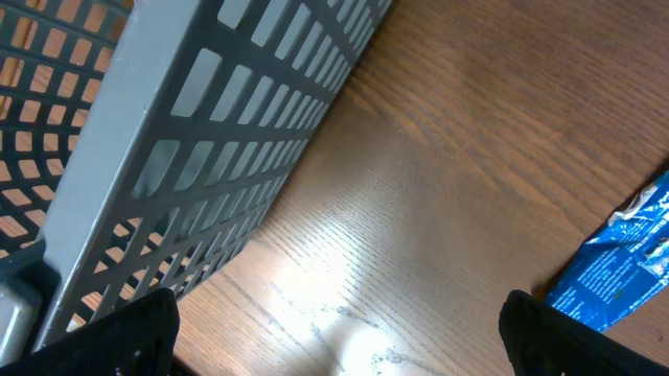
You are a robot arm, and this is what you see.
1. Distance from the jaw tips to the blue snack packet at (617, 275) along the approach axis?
14.5 centimeters ahead.
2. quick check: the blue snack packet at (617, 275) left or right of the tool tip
Looks like right.
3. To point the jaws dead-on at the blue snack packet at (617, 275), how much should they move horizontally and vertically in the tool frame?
Go 22.9 centimeters to the right and 11.2 centimeters down.
